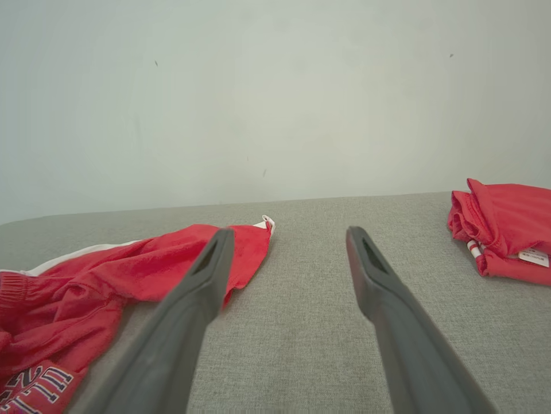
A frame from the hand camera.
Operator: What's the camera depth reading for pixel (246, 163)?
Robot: Around 63.3 centimeters.
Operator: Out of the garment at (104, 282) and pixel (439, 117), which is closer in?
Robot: the garment at (104, 282)
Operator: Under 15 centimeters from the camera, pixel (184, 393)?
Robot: Yes
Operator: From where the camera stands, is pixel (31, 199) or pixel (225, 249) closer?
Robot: Pixel (225, 249) is nearer the lens.
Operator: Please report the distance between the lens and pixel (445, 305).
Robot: Roughly 22.4 centimeters from the viewpoint.
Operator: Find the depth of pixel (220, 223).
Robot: The depth is 40.4 centimeters.
